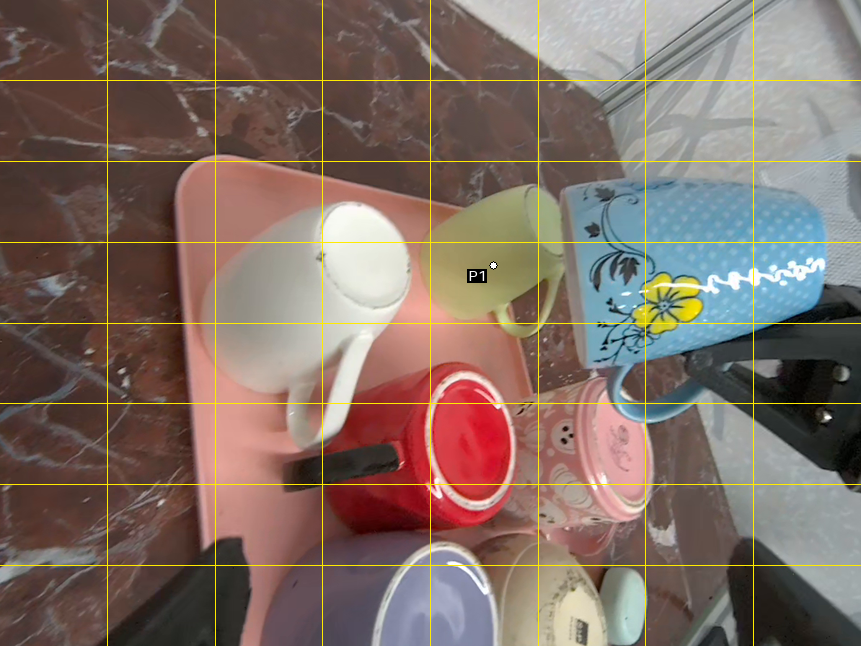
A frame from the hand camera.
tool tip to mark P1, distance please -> 281 millimetres, roughly.
